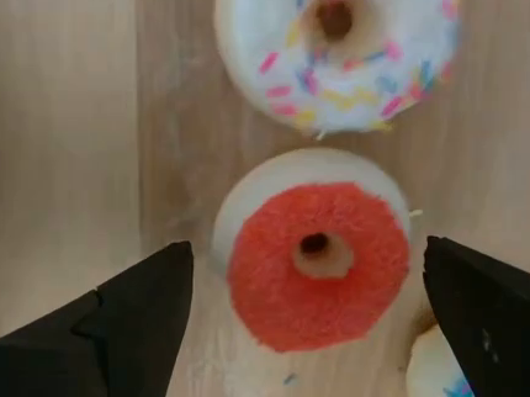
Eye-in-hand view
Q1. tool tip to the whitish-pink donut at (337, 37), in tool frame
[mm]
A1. right: 5 mm, up: 55 mm, back: 5 mm

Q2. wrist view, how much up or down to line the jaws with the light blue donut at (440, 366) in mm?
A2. down: 39 mm

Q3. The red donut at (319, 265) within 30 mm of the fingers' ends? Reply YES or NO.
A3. YES

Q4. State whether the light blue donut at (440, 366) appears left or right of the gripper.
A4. right

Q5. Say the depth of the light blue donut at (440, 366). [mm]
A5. 120 mm

